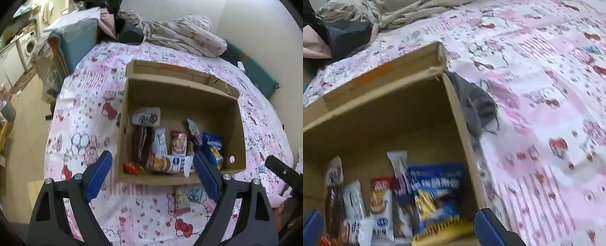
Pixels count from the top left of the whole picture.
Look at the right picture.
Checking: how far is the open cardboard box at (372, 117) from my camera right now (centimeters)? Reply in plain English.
The range from the camera to the open cardboard box at (372, 117) is 27.5 centimeters.
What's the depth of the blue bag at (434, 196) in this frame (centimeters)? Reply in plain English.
The range from the camera to the blue bag at (434, 196) is 23.5 centimeters.
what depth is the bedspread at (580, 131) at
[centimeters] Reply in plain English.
Along the camera's viewing axis, the bedspread at (580, 131) is 28.0 centimeters out.
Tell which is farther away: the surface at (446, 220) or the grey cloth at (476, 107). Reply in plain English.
From the camera's viewpoint, the farther of the surface at (446, 220) and the grey cloth at (476, 107) is the grey cloth at (476, 107).
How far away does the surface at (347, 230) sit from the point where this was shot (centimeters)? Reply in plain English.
The surface at (347, 230) is at a depth of 24.5 centimeters.
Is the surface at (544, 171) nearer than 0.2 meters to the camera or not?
Nope
